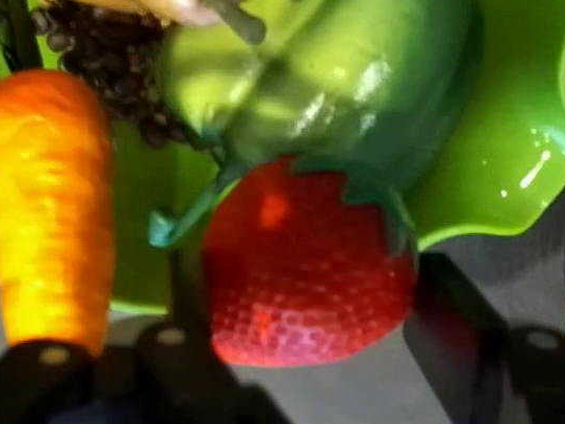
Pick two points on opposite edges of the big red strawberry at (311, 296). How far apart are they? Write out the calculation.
Real size ~ 4.0 cm
Edge pixels: (296, 172), (320, 364)
Apparent size = sqrt((320 - 296)**2 + (364 - 172)**2) = 193 px
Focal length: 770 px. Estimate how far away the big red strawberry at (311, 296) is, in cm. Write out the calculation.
Depth = focal length * real size / apparent size = 770 * 4.0 / 193 = 16.0 cm
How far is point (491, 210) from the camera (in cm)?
21.7
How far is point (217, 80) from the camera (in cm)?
20.0
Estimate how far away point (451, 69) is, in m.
0.198
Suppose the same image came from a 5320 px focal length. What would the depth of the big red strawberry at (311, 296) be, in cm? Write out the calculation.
Depth = focal length * real size / apparent size = 5320 * 4.0 / 193 = 110.3 cm
